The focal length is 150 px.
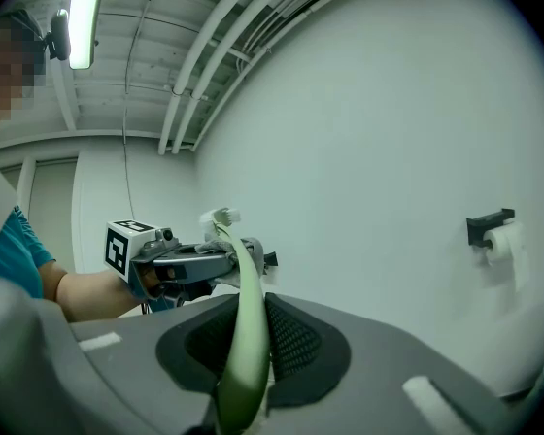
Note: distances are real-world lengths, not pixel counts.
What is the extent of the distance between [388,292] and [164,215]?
1980mm

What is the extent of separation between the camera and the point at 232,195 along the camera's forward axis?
1202mm

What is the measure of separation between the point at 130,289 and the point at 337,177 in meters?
0.746

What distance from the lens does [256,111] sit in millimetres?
939

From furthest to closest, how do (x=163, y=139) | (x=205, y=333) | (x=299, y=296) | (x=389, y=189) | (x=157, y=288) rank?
(x=163, y=139) > (x=299, y=296) > (x=389, y=189) > (x=157, y=288) > (x=205, y=333)

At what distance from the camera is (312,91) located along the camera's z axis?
645 mm

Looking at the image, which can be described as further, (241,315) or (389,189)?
(389,189)

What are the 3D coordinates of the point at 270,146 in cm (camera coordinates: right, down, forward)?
(-0.5, -45.4, 88.3)

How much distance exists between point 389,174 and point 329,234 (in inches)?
14.19

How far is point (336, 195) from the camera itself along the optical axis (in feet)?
2.098

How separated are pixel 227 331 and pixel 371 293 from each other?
2.312 feet

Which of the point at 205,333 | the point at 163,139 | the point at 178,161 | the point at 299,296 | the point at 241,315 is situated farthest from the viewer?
the point at 178,161

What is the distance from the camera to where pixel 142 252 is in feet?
0.500

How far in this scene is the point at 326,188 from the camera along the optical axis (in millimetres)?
668

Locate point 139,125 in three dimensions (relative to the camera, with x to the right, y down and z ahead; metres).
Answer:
(-1.619, -1.165, 1.240)

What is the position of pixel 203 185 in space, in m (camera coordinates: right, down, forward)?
(-0.812, -0.382, 1.624)

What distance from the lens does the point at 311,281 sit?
746 millimetres

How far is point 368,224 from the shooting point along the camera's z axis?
0.552 meters

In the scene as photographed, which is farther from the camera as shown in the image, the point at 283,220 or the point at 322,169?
the point at 283,220

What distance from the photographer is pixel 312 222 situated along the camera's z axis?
2.402 ft

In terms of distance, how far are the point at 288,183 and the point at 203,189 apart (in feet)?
3.988

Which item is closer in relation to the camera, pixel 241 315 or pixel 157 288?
pixel 241 315

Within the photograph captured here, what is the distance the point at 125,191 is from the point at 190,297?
1.847 metres
